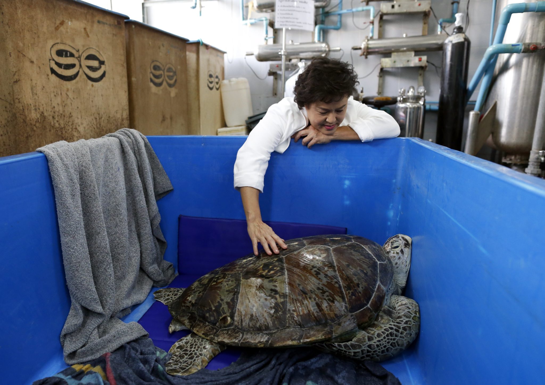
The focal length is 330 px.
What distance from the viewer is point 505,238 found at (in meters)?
0.56

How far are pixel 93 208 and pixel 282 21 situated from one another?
2.09 metres

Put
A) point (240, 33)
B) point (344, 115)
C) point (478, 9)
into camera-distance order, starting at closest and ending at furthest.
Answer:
point (344, 115) < point (478, 9) < point (240, 33)

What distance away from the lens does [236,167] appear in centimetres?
121

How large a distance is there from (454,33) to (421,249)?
7.48 ft

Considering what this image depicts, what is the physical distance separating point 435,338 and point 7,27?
74.8 inches

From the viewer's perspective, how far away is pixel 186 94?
2.70 metres

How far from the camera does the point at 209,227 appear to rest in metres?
1.43

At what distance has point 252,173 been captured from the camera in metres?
1.18

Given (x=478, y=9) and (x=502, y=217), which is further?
(x=478, y=9)

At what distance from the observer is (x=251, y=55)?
353 cm

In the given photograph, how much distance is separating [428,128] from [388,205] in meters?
2.31

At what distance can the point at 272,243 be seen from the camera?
1.08 metres

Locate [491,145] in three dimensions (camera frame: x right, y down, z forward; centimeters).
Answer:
(174, -37, 260)

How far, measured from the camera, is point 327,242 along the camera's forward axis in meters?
1.11

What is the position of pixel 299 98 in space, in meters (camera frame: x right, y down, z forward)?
(0.11, -0.36, 1.26)

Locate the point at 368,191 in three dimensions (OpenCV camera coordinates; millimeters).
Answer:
(387, -5, 1318)

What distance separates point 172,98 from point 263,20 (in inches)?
60.3

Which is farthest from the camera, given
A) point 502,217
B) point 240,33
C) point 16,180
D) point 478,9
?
point 240,33

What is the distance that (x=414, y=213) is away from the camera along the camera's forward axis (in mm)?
1107

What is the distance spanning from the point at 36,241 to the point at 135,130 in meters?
0.57

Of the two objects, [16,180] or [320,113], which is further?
[320,113]
